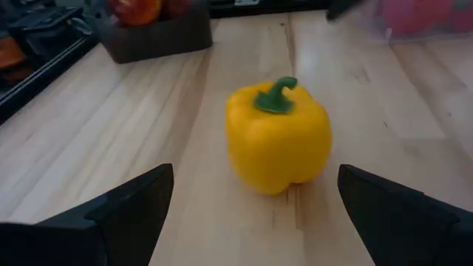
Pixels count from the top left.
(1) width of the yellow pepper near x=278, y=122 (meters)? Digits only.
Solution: 0.067
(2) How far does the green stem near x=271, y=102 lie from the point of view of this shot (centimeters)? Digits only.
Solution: 15.8
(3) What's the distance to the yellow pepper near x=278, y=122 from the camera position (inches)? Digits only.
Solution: 5.8
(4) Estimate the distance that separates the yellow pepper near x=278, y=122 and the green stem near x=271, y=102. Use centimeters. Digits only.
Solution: 1.8
